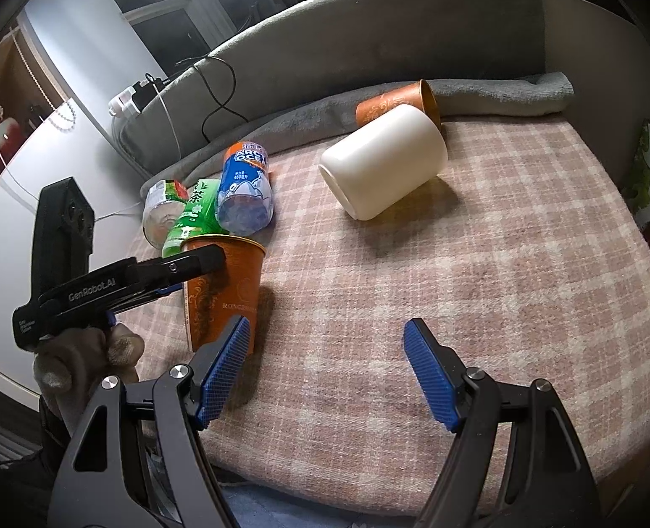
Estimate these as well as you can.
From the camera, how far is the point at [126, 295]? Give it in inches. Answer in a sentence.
It's roughly 4.1 inches from the lens.

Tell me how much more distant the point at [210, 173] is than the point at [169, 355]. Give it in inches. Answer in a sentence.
That's about 7.3 inches.

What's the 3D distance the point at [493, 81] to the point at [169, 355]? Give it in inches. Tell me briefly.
Close to 19.5 inches.

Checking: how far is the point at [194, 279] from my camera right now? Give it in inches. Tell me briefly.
Approximately 6.4 inches.

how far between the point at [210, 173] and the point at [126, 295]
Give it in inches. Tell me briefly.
About 15.0 inches.

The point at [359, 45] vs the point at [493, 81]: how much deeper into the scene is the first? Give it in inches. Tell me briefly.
Approximately 1.4 inches.

